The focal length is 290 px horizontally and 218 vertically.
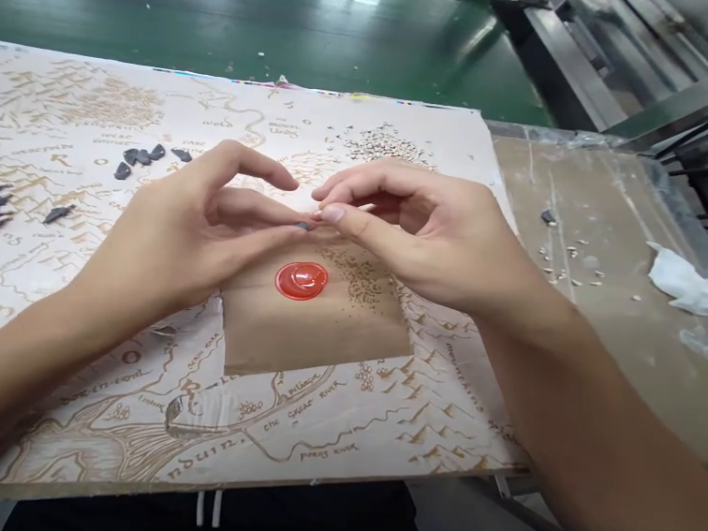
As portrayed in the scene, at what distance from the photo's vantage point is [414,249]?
0.164m

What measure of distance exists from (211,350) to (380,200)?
18.3 cm

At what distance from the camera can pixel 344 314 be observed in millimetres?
234

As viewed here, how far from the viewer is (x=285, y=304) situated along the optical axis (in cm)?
21.7

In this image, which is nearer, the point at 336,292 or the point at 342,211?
the point at 342,211

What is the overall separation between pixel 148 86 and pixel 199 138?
9.5 centimetres

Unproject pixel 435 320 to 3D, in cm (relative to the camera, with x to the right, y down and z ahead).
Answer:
(6.1, 5.8, 26.9)

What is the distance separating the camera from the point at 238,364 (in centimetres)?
19.4

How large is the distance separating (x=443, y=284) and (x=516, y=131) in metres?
0.353

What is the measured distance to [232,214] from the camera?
0.532 ft

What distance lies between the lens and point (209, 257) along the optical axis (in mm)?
140

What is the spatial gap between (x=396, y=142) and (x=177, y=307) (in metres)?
0.294

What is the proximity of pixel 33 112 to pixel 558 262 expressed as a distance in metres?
0.519

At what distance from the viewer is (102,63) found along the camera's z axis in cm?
21.0

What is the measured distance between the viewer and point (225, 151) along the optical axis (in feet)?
0.412

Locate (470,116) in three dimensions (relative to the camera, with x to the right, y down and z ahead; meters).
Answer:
(0.134, -0.233, 0.366)

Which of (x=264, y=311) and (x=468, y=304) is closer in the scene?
(x=468, y=304)

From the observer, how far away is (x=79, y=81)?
0.647 feet

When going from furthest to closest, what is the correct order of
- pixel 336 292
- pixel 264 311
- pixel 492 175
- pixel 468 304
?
pixel 492 175 → pixel 336 292 → pixel 264 311 → pixel 468 304

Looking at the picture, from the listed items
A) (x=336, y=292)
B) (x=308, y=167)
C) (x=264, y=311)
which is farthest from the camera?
(x=308, y=167)

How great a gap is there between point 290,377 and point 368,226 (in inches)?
5.83

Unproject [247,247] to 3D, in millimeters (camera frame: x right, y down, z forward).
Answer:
(-60, -13, 158)

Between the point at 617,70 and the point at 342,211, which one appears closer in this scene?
the point at 342,211
